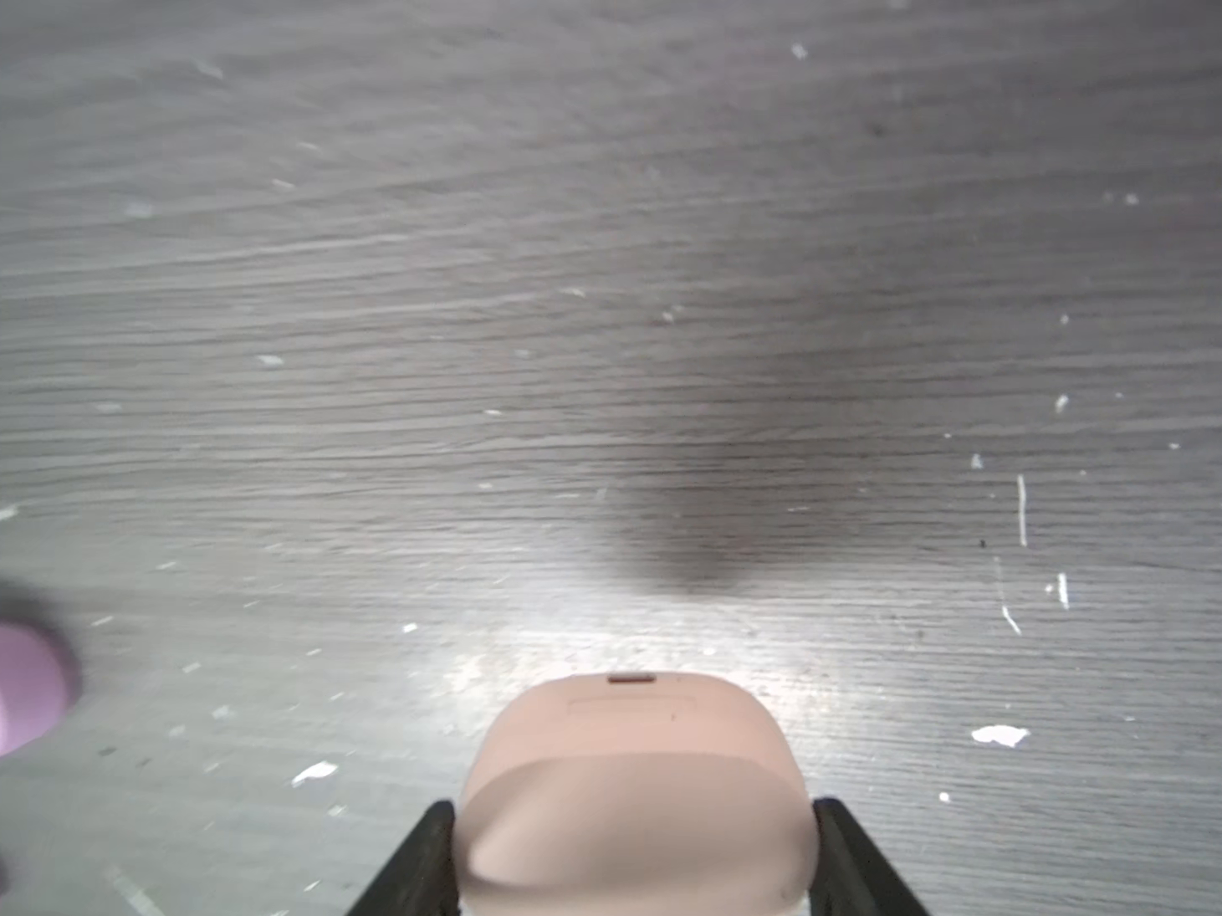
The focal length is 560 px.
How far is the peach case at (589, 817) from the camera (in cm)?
8.7
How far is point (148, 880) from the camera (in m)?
0.22
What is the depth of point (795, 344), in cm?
13.9
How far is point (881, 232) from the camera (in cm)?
13.1
